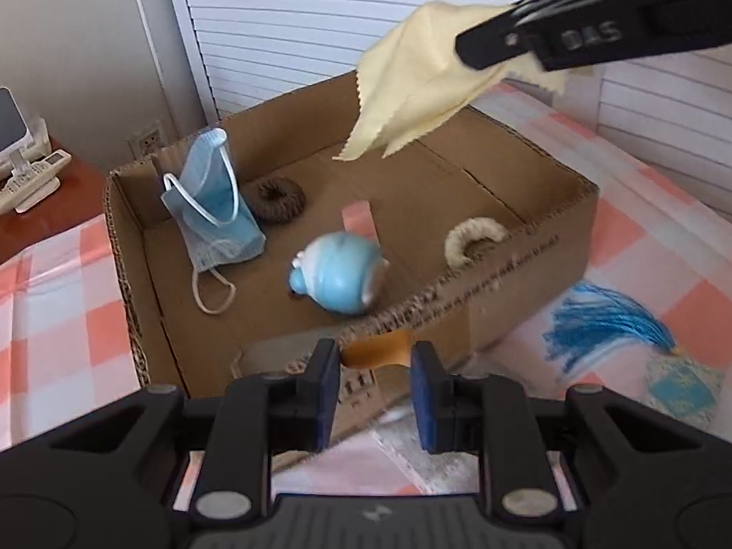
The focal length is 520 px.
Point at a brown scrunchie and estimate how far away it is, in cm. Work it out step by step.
Position in the image: (278, 199)
Edge pixels: (250, 210), (303, 188)
Size in pixels = √((303 - 250)² + (210 - 188)²) = 57 px
Physical size ≈ 4.2 cm
Depth = focal length × physical size / size in pixels = 520 × 4.2 / 57 = 38.3 cm
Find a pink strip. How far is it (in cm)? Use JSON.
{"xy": [359, 216], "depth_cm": 35.9}
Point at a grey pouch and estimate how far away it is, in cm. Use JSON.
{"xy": [403, 458], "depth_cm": 23.9}
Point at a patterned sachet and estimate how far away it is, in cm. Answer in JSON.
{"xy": [680, 385], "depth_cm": 23.2}
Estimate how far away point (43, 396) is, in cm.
28.9
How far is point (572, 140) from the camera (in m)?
0.433
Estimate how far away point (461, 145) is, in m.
0.377
